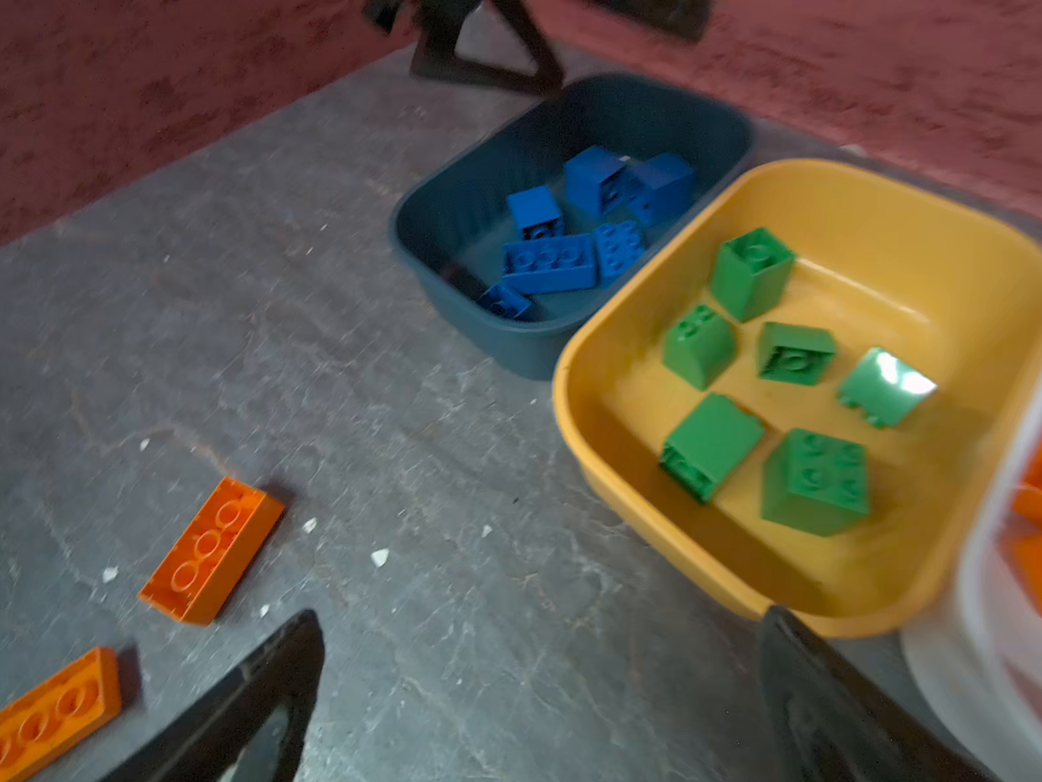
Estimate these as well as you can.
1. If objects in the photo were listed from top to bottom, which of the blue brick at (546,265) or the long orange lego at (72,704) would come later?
the long orange lego
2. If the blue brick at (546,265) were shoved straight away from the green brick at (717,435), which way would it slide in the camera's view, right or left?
left
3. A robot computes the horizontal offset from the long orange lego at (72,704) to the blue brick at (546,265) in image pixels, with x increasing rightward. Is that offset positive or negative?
positive
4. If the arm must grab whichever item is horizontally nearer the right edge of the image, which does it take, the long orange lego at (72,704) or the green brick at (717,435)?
the green brick
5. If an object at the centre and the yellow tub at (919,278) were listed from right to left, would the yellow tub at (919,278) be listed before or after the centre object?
before
